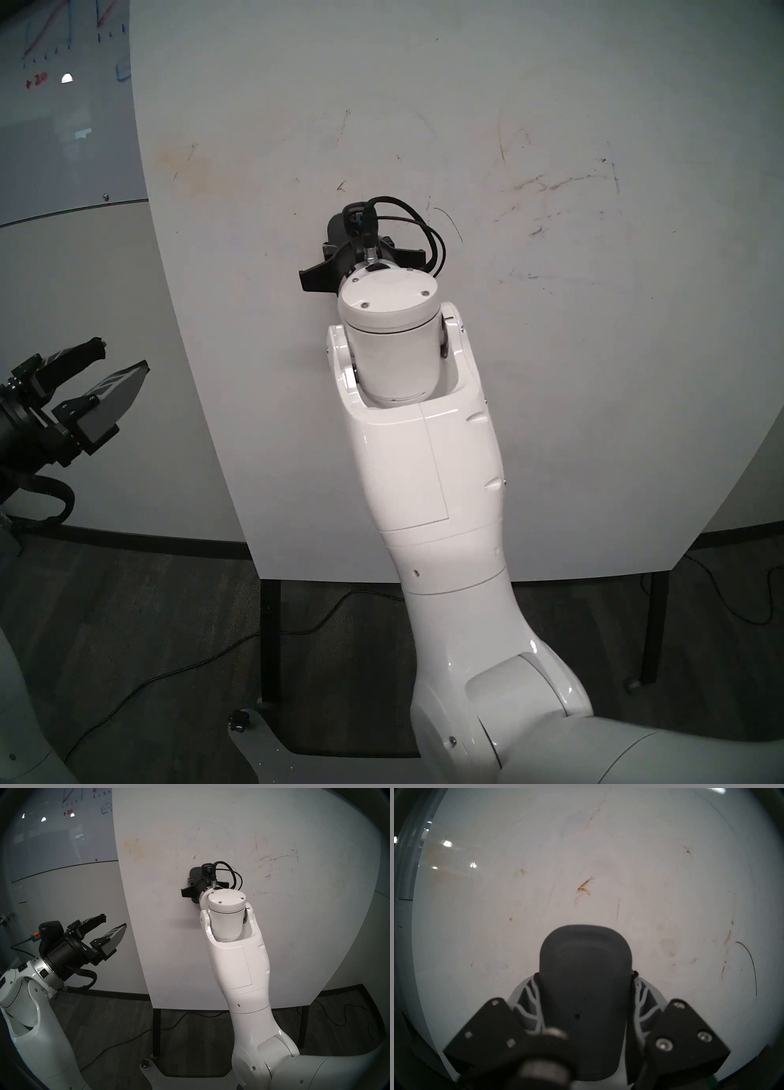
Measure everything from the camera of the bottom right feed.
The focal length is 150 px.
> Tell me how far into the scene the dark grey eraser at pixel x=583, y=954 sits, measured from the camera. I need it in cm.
9cm
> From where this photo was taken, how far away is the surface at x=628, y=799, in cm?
10cm
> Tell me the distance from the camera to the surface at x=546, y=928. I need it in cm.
12cm
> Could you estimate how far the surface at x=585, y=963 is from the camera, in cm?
9cm
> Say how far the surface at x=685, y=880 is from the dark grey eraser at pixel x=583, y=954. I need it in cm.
9cm
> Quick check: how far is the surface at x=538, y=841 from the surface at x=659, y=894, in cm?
10cm
